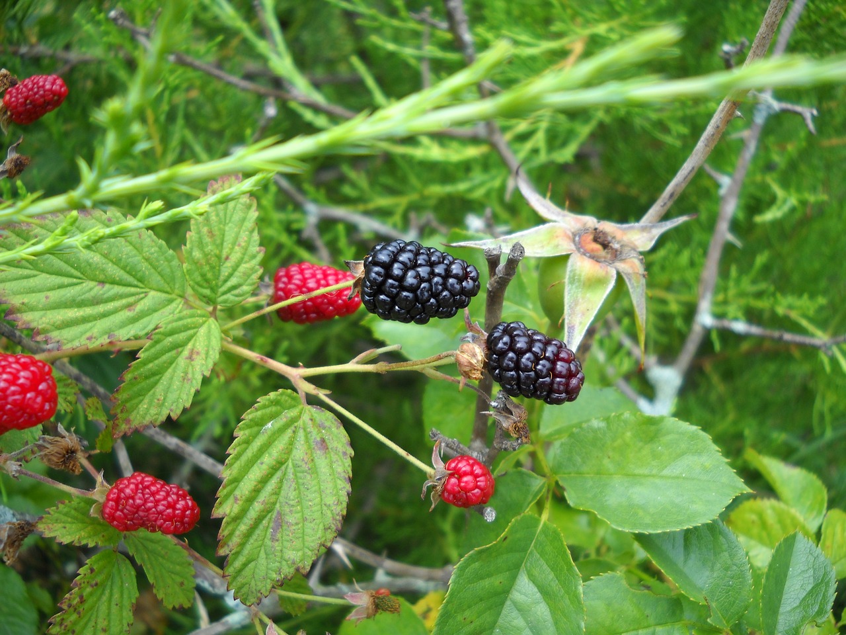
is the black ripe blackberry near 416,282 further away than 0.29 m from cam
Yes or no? no
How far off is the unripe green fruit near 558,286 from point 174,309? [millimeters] About 77 mm apart.
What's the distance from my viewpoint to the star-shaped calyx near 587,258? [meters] 0.170 m from the camera.
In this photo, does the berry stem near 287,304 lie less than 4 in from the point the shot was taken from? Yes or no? no
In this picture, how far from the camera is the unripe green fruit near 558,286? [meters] That's 0.173 m.
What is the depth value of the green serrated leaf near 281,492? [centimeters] 15.5 cm or so.
